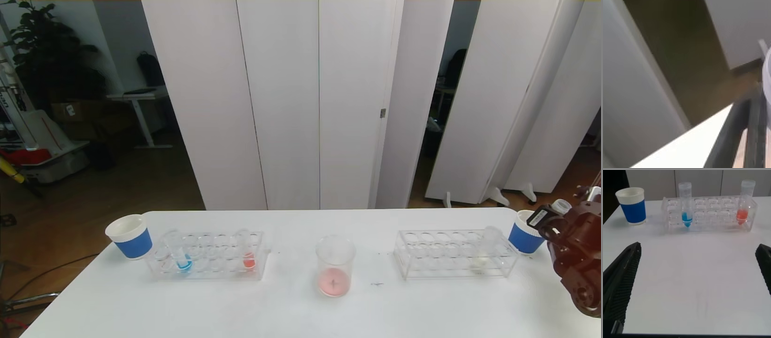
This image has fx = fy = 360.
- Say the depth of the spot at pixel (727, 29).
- About 141 centimeters
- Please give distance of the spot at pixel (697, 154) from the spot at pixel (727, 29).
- About 115 centimeters
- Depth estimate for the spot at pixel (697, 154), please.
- About 30 centimeters
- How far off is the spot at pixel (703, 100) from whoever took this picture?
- About 150 centimeters
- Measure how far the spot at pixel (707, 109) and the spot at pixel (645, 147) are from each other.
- About 34 centimeters
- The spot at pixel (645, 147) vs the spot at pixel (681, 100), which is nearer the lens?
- The spot at pixel (645, 147)
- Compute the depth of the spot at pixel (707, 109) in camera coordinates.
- About 145 centimeters
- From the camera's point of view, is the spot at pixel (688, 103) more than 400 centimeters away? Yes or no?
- No
